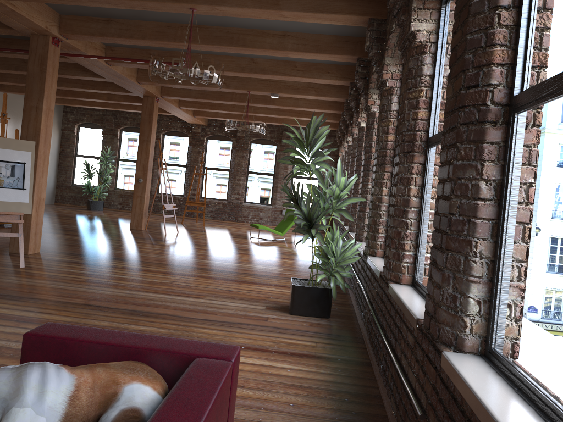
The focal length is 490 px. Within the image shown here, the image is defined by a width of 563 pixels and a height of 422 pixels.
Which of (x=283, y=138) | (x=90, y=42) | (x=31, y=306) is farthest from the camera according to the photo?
(x=283, y=138)

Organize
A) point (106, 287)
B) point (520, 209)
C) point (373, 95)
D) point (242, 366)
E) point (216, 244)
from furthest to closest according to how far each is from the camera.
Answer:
1. point (216, 244)
2. point (373, 95)
3. point (106, 287)
4. point (242, 366)
5. point (520, 209)

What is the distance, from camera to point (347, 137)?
10734 mm

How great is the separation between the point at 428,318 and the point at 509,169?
80 centimetres

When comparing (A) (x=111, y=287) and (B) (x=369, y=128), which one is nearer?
(A) (x=111, y=287)

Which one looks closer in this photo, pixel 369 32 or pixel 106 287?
pixel 369 32

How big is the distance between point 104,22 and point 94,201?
968 cm

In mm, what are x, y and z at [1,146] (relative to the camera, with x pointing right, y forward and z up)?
(-3476, 6045, 516)

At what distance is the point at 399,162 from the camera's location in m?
3.54

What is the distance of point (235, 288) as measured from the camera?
5.96 meters

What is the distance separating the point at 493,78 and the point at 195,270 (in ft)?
18.5

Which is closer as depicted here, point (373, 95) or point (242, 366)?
point (242, 366)

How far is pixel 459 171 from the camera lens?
2.06 metres

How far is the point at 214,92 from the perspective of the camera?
11091 mm

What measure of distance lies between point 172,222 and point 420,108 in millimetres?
11332

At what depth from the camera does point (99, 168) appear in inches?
647

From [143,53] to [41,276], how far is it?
4.23 meters

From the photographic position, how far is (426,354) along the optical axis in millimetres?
2259

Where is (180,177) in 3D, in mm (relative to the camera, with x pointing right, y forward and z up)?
(-3379, 16226, 377)

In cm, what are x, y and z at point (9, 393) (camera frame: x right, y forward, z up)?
(-83, 149, -63)

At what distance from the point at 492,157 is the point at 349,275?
3.30m

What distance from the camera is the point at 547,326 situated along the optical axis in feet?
4.89

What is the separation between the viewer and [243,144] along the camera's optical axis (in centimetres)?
1587
